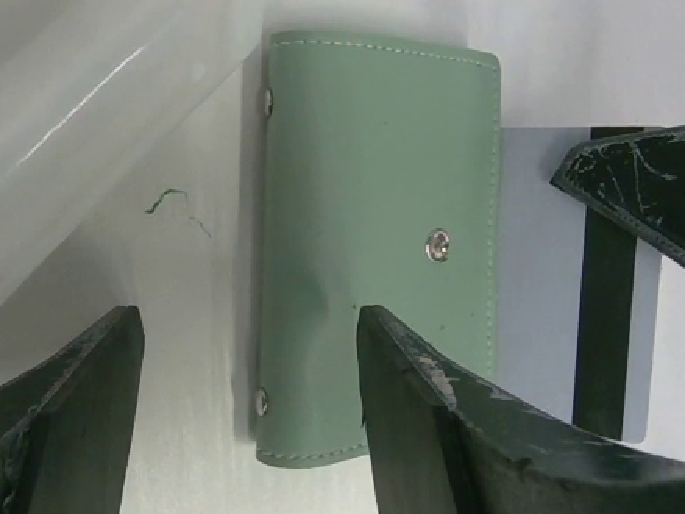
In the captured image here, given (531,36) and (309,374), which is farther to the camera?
(531,36)

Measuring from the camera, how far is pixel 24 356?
133mm

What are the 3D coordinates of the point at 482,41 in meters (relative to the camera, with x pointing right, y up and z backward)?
(0.043, 0.067, -0.213)

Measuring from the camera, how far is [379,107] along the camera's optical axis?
162 mm

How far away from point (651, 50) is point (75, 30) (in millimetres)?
229

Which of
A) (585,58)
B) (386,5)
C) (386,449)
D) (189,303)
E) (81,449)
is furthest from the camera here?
(585,58)

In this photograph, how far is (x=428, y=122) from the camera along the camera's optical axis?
0.172 metres

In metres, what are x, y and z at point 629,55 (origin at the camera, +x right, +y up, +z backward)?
(0.107, 0.076, -0.266)

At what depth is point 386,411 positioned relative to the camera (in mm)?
118

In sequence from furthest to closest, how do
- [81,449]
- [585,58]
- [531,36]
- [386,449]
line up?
1. [585,58]
2. [531,36]
3. [386,449]
4. [81,449]

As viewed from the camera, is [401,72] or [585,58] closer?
[401,72]

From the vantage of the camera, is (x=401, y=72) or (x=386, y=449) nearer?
(x=386, y=449)

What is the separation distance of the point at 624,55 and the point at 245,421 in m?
0.198

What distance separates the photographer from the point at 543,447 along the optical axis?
0.078 meters

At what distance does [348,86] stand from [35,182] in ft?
0.240

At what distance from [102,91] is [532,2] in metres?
0.151

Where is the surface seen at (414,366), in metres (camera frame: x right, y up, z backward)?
(0.011, -0.017, -0.108)

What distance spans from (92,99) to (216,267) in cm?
4.9

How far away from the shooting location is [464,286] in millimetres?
186

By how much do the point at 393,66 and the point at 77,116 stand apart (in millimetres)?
75

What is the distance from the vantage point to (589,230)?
19.1 centimetres

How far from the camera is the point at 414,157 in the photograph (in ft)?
0.559

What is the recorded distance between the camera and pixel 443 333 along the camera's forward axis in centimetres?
18.4
